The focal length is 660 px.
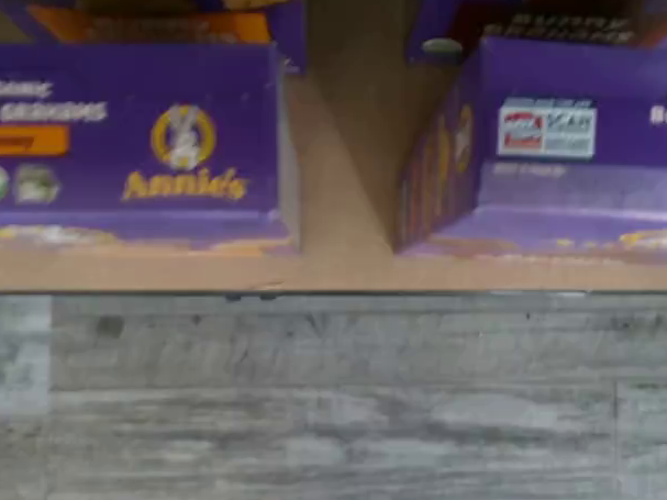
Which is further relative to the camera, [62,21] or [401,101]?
[401,101]

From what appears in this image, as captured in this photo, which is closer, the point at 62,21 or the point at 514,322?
the point at 62,21

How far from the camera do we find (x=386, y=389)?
0.436 metres

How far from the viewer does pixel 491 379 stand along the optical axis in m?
0.438

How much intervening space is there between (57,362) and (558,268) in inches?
12.52

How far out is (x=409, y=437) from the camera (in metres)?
0.434

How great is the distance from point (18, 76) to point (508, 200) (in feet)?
0.428

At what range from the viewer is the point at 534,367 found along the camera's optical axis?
0.439m

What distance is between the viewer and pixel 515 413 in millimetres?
437

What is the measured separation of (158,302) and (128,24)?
19.0 cm

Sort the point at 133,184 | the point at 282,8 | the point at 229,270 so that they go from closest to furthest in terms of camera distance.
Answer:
the point at 133,184
the point at 282,8
the point at 229,270

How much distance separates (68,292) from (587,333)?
32.8 centimetres

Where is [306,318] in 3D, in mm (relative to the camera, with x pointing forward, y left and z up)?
(439, 18, -45)

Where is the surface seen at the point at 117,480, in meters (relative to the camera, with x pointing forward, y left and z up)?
(0.429, 0.140, -0.149)

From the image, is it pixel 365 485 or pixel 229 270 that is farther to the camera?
pixel 365 485

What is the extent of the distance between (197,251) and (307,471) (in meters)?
0.204

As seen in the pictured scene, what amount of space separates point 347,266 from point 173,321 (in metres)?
0.136

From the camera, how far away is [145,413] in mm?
433

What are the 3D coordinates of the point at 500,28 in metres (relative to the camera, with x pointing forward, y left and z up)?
(0.320, -0.080, 0.106)

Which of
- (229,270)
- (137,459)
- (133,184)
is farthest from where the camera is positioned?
(137,459)

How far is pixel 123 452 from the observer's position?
43.1cm

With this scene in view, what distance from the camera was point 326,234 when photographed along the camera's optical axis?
37.4 cm

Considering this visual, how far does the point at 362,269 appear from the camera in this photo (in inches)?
14.72
